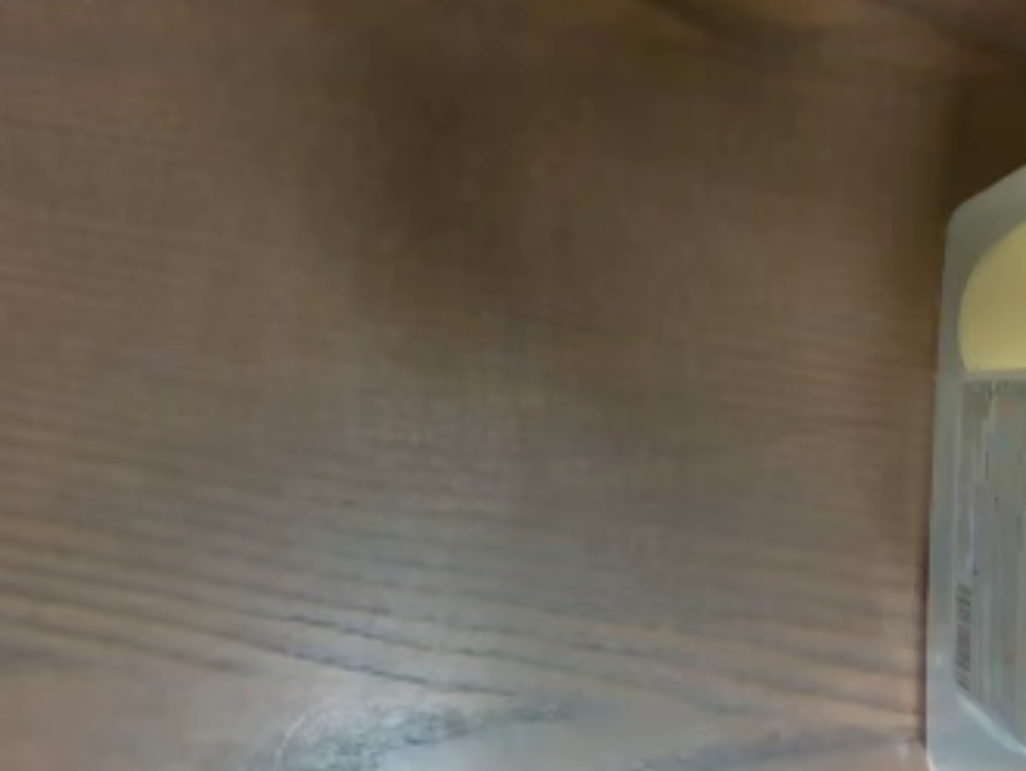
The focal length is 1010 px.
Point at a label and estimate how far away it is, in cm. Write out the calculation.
Position in the image: (1005, 446)
Edges: (1001, 724), (1013, 379)
Size in the image = sqrt((1013 - 1001)^2 + (724 - 379)^2) = 345 px
Physical size: about 7.8 cm
Depth = focal length * physical size / size in the image = 1010 * 7.8 / 345 = 22.8 cm
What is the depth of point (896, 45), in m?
0.270
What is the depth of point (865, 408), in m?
0.277
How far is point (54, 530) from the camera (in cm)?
26.0
